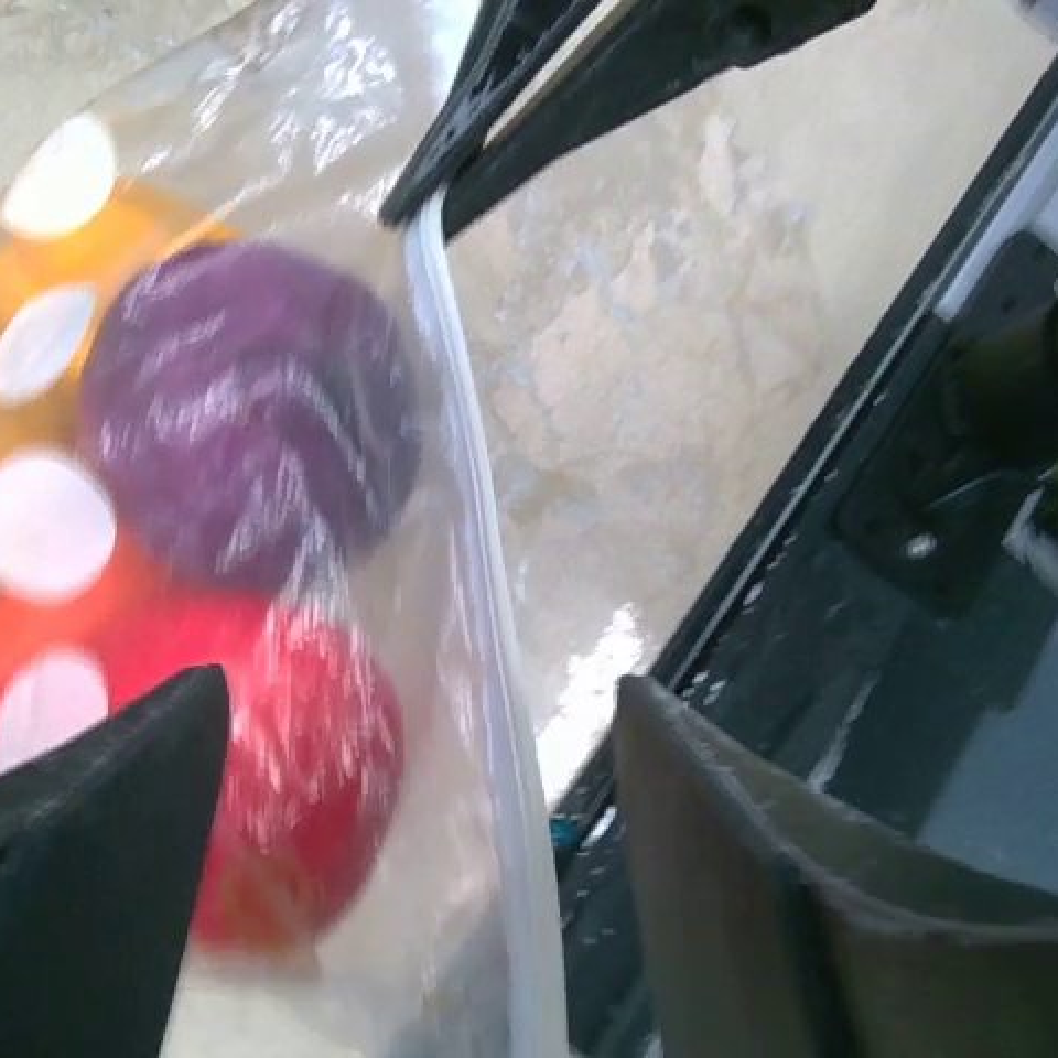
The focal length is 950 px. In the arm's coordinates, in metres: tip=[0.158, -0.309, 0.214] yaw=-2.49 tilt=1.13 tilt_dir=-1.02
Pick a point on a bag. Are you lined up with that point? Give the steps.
Bag: pixel (120, 452)
Going straight down, the gripper lands at: (379, 715)
Error right in the image ≈ -0.054 m
Error up in the image ≈ 0.051 m
Image right, in the arm's axes = (cos(yaw), sin(yaw)) = (cos(-2.49), sin(-2.49)) = (-0.795, -0.606)
Image up, in the arm's axes = (-sin(yaw), cos(yaw)) = (0.606, -0.795)
Move = error right * image right + error up * image up = -0.054 * (-0.795, -0.606) + 0.051 * (0.606, -0.795) = (0.074, -0.008) m
Goal = tip + move = (0.158, -0.309) + (0.074, -0.008) = (0.232, -0.317) m
Length of the move = sqrt(0.074^2 + (-0.008)^2) = 0.074 m
Lined up (within 0.02 m)? 0.074 >= 0.02, so no
